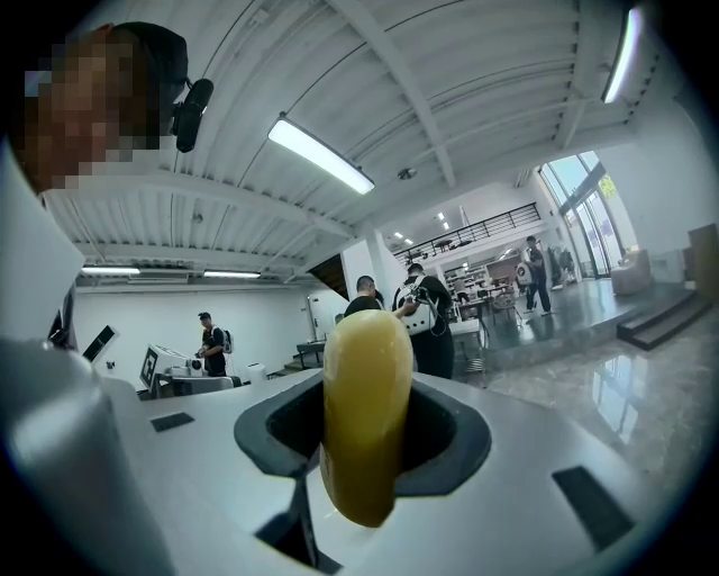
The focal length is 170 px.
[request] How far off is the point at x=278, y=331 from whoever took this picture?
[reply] about 465.6 centimetres
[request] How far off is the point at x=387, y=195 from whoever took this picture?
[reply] about 240.7 centimetres
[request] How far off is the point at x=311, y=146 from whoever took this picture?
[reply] about 106.6 centimetres
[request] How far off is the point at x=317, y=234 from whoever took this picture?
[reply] about 314.4 centimetres
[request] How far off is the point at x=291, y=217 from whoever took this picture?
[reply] about 212.2 centimetres
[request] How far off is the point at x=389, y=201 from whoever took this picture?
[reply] about 259.0 centimetres
